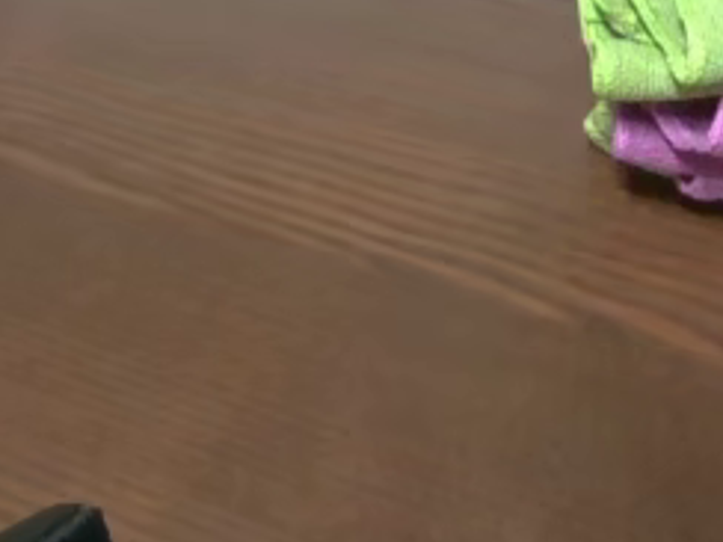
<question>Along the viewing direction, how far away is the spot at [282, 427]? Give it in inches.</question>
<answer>Depth: 12.0 in.</answer>
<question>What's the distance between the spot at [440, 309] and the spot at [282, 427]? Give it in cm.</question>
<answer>Just about 6.9 cm.</answer>
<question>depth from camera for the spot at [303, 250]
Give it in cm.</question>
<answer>Looks like 36.6 cm.</answer>
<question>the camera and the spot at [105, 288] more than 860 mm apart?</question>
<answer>No.</answer>
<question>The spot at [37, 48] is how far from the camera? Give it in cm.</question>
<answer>Around 49.3 cm.</answer>
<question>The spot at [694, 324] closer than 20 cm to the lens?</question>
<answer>No.</answer>
